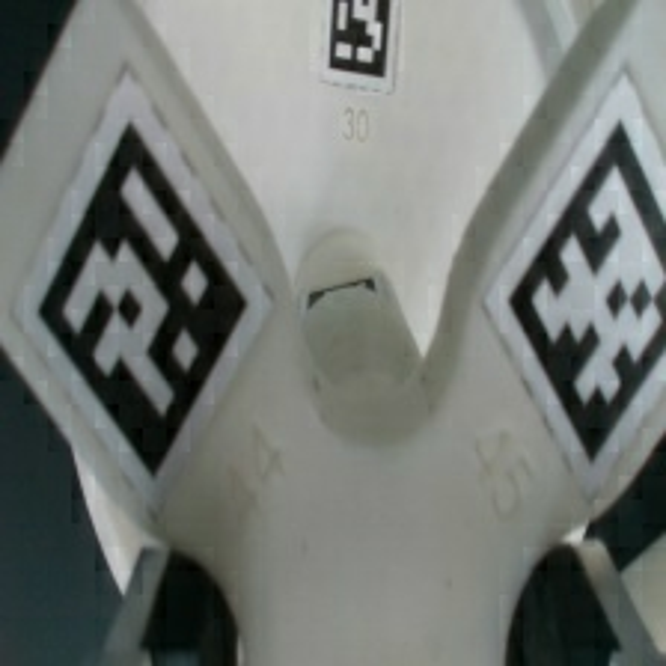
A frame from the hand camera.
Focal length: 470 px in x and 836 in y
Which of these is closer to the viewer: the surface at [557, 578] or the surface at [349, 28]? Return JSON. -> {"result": "surface at [557, 578]"}
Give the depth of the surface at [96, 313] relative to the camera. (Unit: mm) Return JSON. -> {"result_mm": 61}
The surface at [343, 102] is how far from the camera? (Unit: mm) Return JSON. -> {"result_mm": 165}
